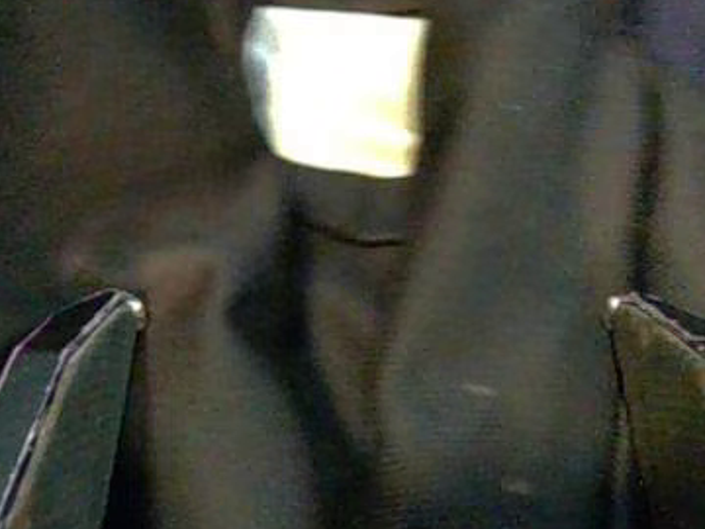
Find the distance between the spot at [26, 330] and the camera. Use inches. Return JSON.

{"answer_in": 4}

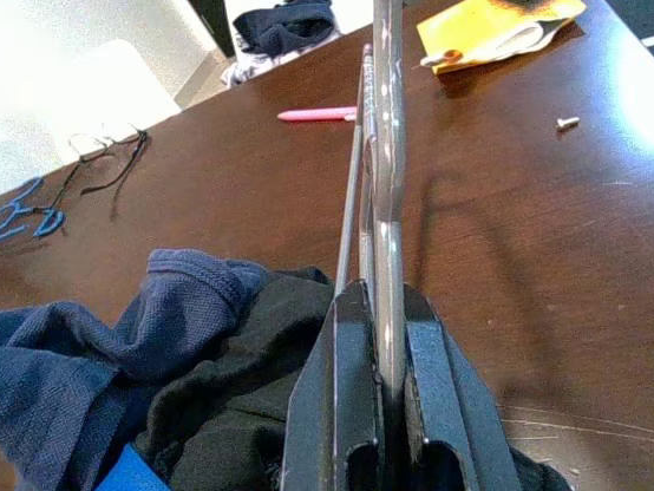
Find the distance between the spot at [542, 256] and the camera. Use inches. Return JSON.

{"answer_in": 10}

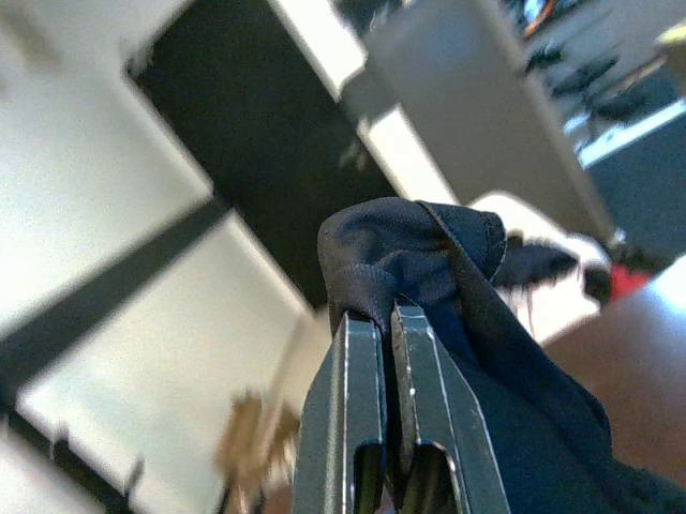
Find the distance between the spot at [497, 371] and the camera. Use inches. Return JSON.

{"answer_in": 5}

